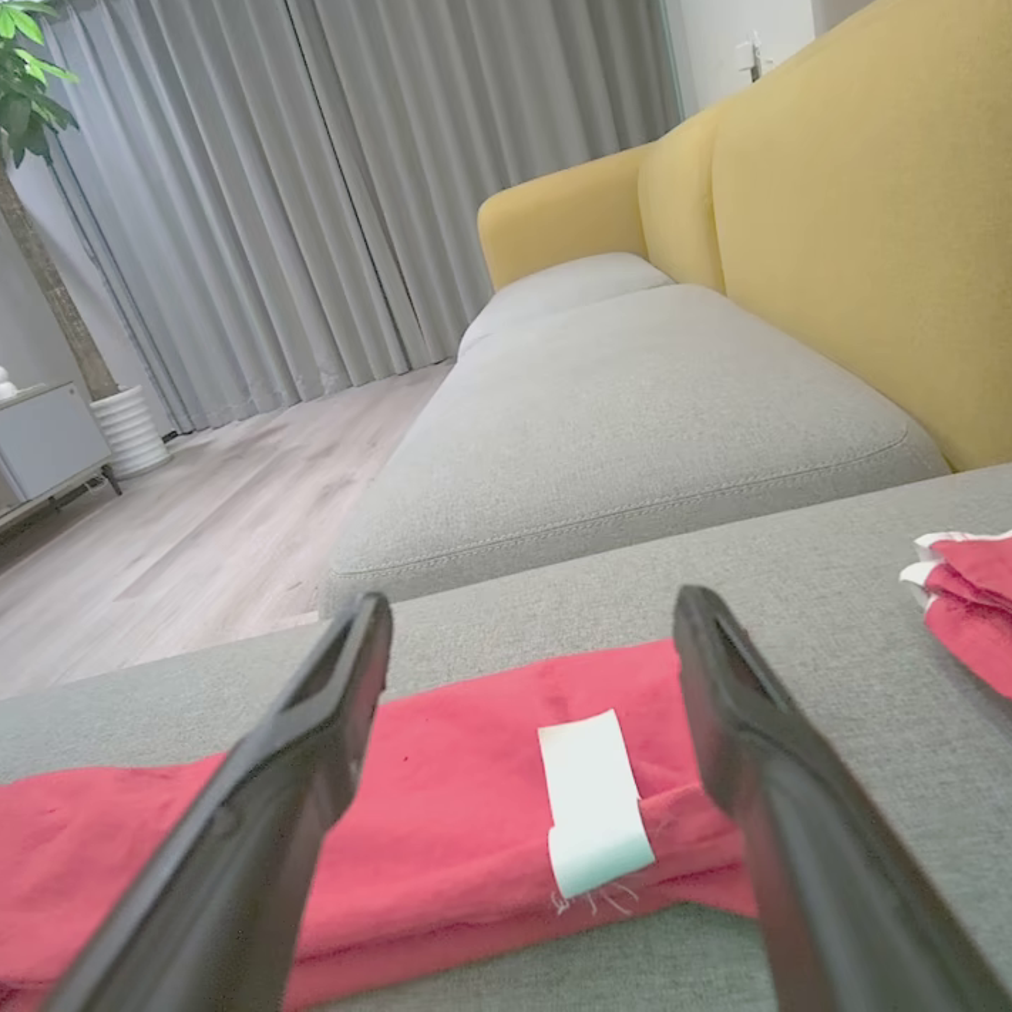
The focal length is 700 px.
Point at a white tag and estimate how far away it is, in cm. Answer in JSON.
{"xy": [601, 850], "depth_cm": 18.0}
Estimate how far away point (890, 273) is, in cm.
64.9
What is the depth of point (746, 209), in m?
1.15
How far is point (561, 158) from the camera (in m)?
3.23
